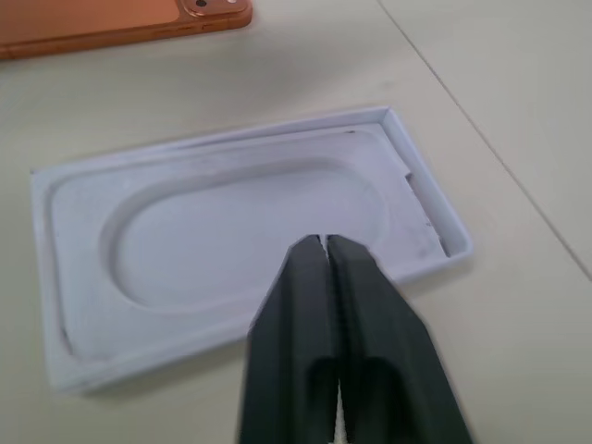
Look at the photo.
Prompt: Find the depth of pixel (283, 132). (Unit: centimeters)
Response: I'd estimate 18.4cm.

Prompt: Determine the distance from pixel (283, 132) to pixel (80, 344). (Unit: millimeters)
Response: Around 126mm.

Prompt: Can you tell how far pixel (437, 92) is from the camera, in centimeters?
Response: The camera is 24.1cm from pixel (437, 92).

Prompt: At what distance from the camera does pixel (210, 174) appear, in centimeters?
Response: It's about 15.9cm away.

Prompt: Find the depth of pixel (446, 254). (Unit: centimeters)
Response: Estimated at 17.3cm.

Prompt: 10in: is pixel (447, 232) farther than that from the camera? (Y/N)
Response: N

